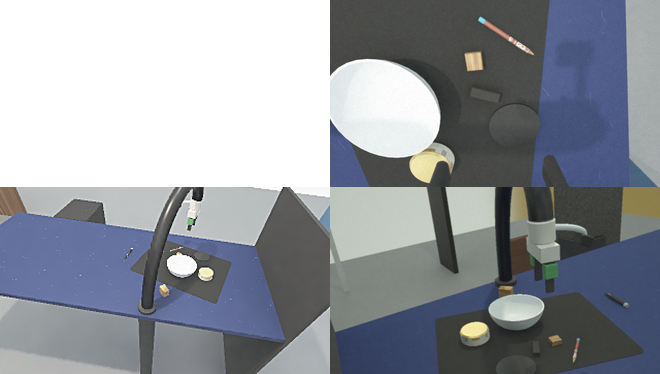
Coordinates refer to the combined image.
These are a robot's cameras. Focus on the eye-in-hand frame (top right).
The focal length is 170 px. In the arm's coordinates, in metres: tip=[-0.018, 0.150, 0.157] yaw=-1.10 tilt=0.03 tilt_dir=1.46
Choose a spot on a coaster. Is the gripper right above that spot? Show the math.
Coaster: pixel (514, 125)
Where the gripper would land: (495, 80)
Error right in the image: about 0.035 m
Error up in the image: about -0.093 m
Image right, in the arm's axes = (cos(yaw), sin(yaw)) = (cos(-1.10), sin(-1.10)) = (0.454, -0.891)
Image up, in the arm's axes = (-sin(yaw), cos(yaw)) = (0.891, 0.454)
Move = error right * image right + error up * image up = 0.035 * (0.454, -0.891) + (-0.093) * (0.891, 0.454) = (-0.067, -0.073) m
New position = tip + move = (-0.018, 0.150) + (-0.067, -0.073) = (-0.085, 0.077) m
Length of the move = sqrt((-0.067)^2 + (-0.073)^2) = 0.099 m
Lined up (within 0.02 m)? 0.099 >= 0.02, so no
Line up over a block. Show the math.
Block: pixel (474, 61)
Where the gripper would land: (495, 80)
Error right in the image: about -0.032 m
Error up in the image: about 0.040 m
Image right, in the arm's axes = (cos(yaw), sin(yaw)) = (cos(-1.10), sin(-1.10)) = (0.454, -0.891)
Image up, in the arm's axes = (-sin(yaw), cos(yaw)) = (0.891, 0.454)
Move = error right * image right + error up * image up = -0.032 * (0.454, -0.891) + 0.040 * (0.891, 0.454) = (0.021, 0.047) m
New position = tip + move = (-0.018, 0.150) + (0.021, 0.047) = (0.003, 0.197) m
Length of the move = sqrt(0.021^2 + 0.047^2) = 0.051 m
Already lined up (within 0.02 m)? 0.051 >= 0.02, so no
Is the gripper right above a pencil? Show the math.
Pencil: pixel (505, 35)
Where the gripper would land: (495, 80)
Error right in the image: about 0.019 m
Error up in the image: about 0.075 m
Image right, in the arm's axes = (cos(yaw), sin(yaw)) = (cos(-1.10), sin(-1.10)) = (0.454, -0.891)
Image up, in the arm's axes = (-sin(yaw), cos(yaw)) = (0.891, 0.454)
Move = error right * image right + error up * image up = 0.019 * (0.454, -0.891) + 0.075 * (0.891, 0.454) = (0.075, 0.017) m
New position = tip + move = (-0.018, 0.150) + (0.075, 0.017) = (0.057, 0.167) m
Length of the move = sqrt(0.075^2 + 0.017^2) = 0.077 m
Lined up (within 0.02 m)? 0.077 >= 0.02, so no
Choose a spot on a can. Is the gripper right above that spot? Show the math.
Can: pixel (429, 160)
Where the gripper would land: (495, 80)
Error right in the image: about -0.134 m
Error up in the image: about -0.147 m
Image right, in the arm's axes = (cos(yaw), sin(yaw)) = (cos(-1.10), sin(-1.10)) = (0.454, -0.891)
Image up, in the arm's axes = (-sin(yaw), cos(yaw)) = (0.891, 0.454)
Move = error right * image right + error up * image up = -0.134 * (0.454, -0.891) + (-0.147) * (0.891, 0.454) = (-0.192, 0.053) m
New position = tip + move = (-0.018, 0.150) + (-0.192, 0.053) = (-0.210, 0.203) m
Length of the move = sqrt((-0.192)^2 + 0.053^2) = 0.199 m
Lined up (within 0.02 m)? 0.199 >= 0.02, so no
